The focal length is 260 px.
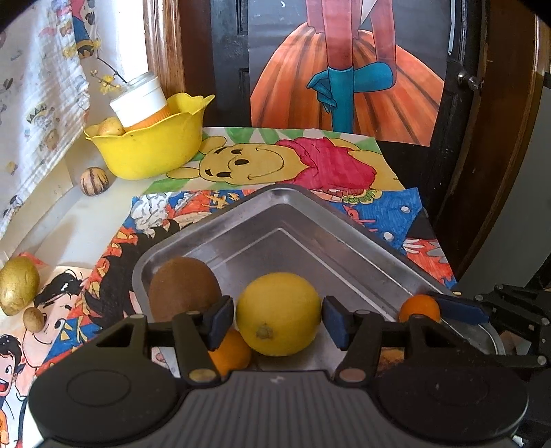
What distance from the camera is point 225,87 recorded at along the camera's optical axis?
613 mm

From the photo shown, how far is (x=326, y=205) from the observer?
258 mm

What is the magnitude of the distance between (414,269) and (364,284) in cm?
4.6

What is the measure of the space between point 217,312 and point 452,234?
0.969 meters

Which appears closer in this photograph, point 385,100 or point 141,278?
point 141,278

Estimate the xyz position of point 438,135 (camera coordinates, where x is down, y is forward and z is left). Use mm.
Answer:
(-348, 685, -543)

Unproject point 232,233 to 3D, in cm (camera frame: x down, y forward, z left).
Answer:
(-0.5, 25.5, 4.6)

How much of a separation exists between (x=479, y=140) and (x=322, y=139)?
600mm

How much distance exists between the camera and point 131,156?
301 mm

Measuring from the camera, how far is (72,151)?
0.965 feet

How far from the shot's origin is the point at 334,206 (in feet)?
0.915

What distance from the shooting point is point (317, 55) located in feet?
1.794

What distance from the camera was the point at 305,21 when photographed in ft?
1.572

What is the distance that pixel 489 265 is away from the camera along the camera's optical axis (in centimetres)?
57.4

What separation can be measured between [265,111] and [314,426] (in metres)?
0.744

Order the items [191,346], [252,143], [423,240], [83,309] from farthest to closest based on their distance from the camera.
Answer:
[252,143], [423,240], [83,309], [191,346]

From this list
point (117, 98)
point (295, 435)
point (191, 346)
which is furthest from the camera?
point (117, 98)

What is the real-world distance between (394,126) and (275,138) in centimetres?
46.3

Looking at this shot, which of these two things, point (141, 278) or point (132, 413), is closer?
point (132, 413)

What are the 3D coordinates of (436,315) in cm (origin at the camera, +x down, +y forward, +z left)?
(5.5, 15.4, -11.5)

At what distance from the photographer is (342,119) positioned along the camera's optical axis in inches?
26.54

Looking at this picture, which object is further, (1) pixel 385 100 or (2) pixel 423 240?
(1) pixel 385 100

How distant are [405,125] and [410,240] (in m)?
0.620
